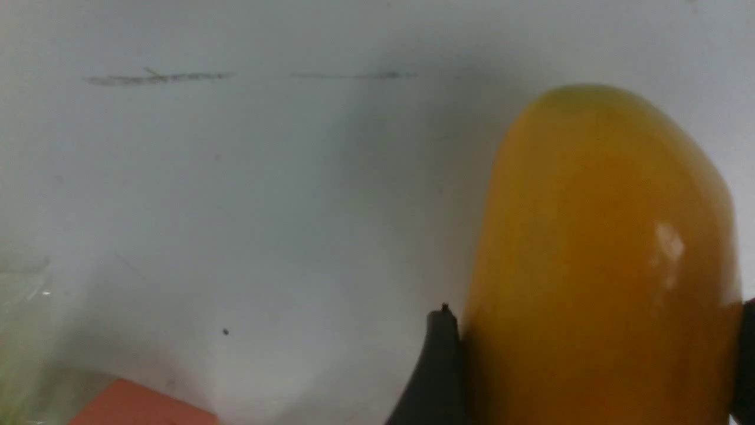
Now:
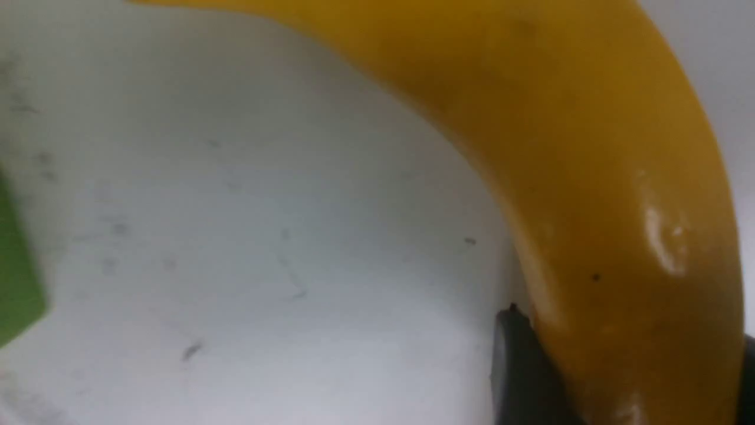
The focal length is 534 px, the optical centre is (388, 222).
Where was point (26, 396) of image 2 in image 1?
out of view
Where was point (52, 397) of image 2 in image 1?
out of view
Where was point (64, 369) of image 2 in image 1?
out of view
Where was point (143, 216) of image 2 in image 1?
out of view
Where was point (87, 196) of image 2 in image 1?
out of view
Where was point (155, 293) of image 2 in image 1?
out of view
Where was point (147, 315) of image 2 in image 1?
out of view
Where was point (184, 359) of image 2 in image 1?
out of view
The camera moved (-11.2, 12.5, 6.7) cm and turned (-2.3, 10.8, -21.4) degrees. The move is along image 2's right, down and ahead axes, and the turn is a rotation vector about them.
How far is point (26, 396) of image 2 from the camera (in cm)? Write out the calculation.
Same point in image 1: out of view, so can't triangulate
Estimated depth ≈ 13.7 cm
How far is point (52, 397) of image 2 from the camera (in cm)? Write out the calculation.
Same point in image 1: out of view, so can't triangulate
Estimated depth ≈ 13.7 cm
